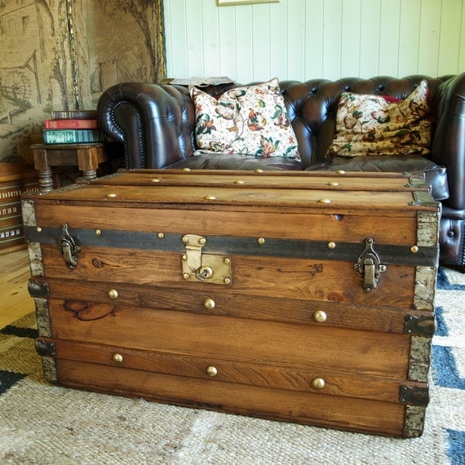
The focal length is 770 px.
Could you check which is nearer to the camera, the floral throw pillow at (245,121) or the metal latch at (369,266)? Of the floral throw pillow at (245,121) and the metal latch at (369,266), the shallower in depth is the metal latch.
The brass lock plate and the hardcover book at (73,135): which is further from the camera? Comparing how far the brass lock plate and the hardcover book at (73,135) are from the camera, the farther is the hardcover book.
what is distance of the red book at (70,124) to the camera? The image puts the red book at (70,124) at a depth of 3.01 metres.
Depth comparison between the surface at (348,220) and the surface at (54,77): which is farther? Depth comparison of the surface at (348,220) and the surface at (54,77): the farther is the surface at (54,77).
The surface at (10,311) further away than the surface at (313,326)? Yep
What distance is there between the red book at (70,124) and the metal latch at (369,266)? The segment joining the red book at (70,124) and the metal latch at (369,266) has a length of 1.61 metres.
